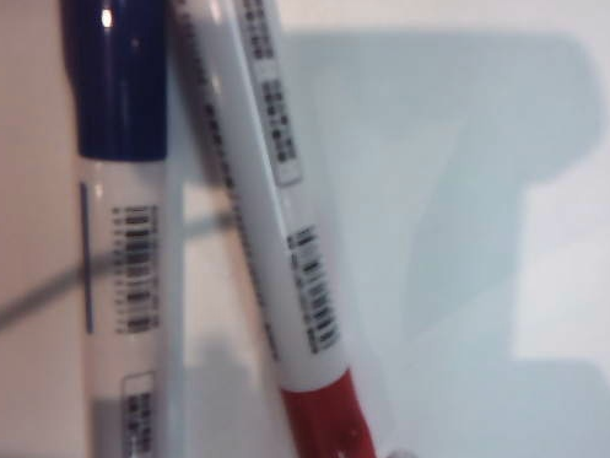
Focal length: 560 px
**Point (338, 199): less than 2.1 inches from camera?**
Nope

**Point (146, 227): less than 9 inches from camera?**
Yep

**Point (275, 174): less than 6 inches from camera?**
Yep

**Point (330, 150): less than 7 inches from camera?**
Yep

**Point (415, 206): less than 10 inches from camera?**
Yep

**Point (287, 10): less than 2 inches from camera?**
Nope

